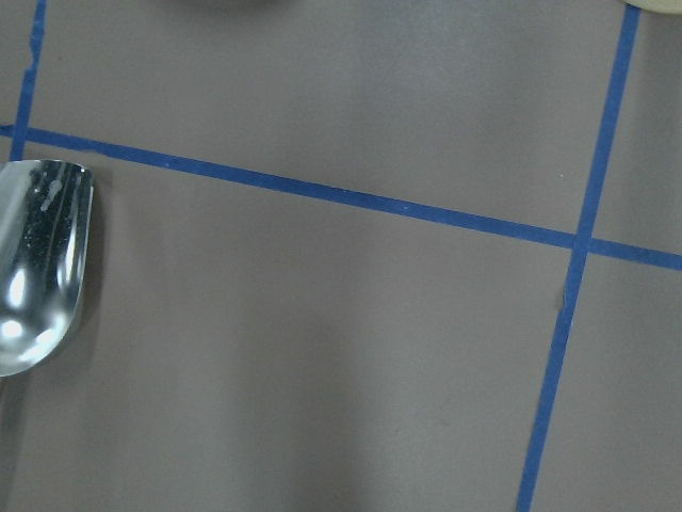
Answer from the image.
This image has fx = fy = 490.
point (417, 244) distance to camera - 13 in
depth to point (665, 269) - 13 in
distance point (655, 218) to point (489, 211) - 4 in
measured depth of point (49, 81) - 14 in
range to point (489, 211) - 13 in
point (572, 128) depth from viewpoint - 13 in
